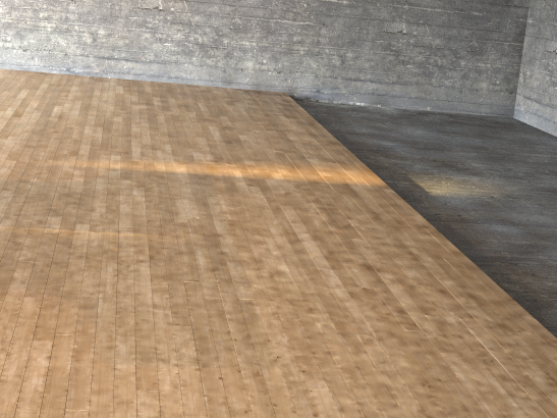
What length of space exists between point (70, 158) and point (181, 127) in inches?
67.4

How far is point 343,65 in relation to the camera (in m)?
10.9

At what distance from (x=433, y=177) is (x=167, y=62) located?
426cm

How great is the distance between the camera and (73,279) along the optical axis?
13.8ft

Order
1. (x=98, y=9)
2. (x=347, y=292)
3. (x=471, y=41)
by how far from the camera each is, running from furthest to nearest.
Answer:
(x=471, y=41) > (x=98, y=9) > (x=347, y=292)

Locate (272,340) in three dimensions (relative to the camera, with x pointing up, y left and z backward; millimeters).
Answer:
(-527, 26, -3806)

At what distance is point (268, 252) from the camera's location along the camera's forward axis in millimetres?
4890

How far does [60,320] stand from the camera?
3.75m

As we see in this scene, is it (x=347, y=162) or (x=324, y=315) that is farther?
(x=347, y=162)

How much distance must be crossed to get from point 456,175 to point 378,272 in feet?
10.3

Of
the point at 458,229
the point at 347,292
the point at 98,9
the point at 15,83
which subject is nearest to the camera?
the point at 347,292

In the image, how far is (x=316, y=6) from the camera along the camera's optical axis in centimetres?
1063

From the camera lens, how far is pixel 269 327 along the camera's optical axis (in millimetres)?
3922

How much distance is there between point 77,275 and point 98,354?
32.4 inches

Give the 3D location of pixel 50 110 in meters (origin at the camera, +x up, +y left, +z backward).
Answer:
(0.88, 2.07, -8.09)

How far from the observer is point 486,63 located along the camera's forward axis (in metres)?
11.2

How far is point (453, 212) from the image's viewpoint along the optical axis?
646 cm

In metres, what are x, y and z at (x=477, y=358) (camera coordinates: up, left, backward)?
(-0.61, -0.82, -3.86)

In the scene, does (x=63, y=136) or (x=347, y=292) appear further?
(x=63, y=136)

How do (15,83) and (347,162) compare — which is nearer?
(347,162)

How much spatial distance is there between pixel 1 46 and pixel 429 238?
21.4 ft

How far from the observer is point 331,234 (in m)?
5.33

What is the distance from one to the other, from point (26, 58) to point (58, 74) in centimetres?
42
